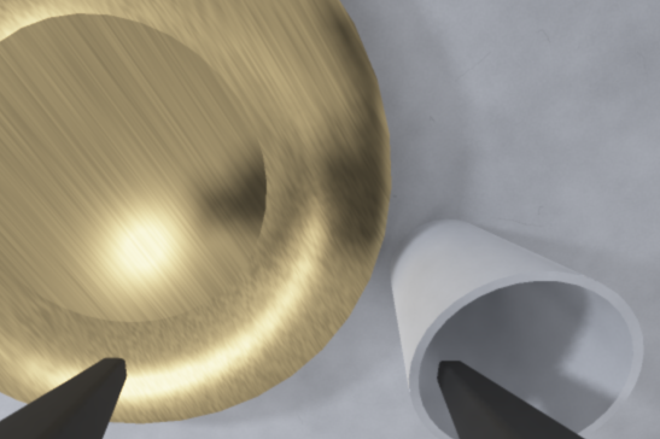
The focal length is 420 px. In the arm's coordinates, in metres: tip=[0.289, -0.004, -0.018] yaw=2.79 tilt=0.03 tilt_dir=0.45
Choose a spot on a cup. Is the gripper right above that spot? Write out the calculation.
Cup: pixel (510, 327)
Spot straight below the gripper: (285, 286)
Gap right in the picture ≈ 0.095 m
Gap up in the picture ≈ -0.008 m
Picture right, in the arm's axes = (cos(yaw), sin(yaw)) = (cos(2.79), sin(2.79)) = (-0.939, 0.344)
Picture up, in the arm's axes = (-sin(yaw), cos(yaw)) = (-0.344, -0.939)
Move = gap right × picture right + gap up × picture up = 0.095 × (-0.939, 0.344) + (-0.008) × (-0.344, -0.939) = (-0.086, 0.040) m
Goal = tip + move = (0.289, -0.004) + (-0.086, 0.040) = (0.203, 0.036) m
Length of the move = √((-0.086)² + 0.040²) = 0.095 m
Lined up (within 0.02 m)? 0.095 ≥ 0.02, so no
